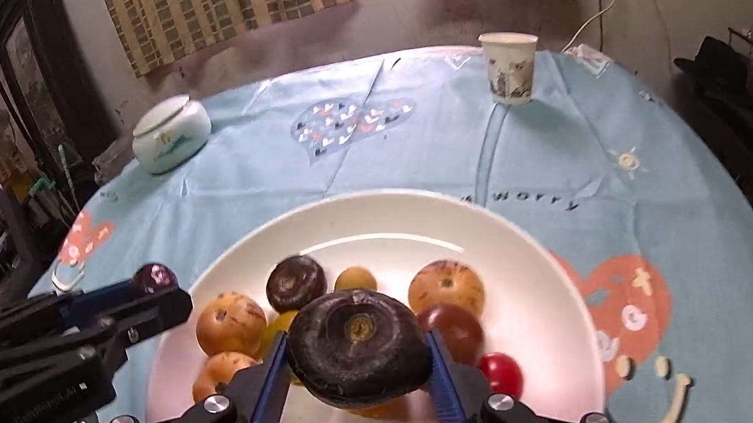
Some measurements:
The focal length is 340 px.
Input: is the dark brown round fruit near x=357, y=347 thinner than 2 centimeters across
Return a boolean.
Output: False
Input: farther from camera: the paper cup or the dark brown round fruit near x=357, y=347?
Output: The paper cup is deeper.
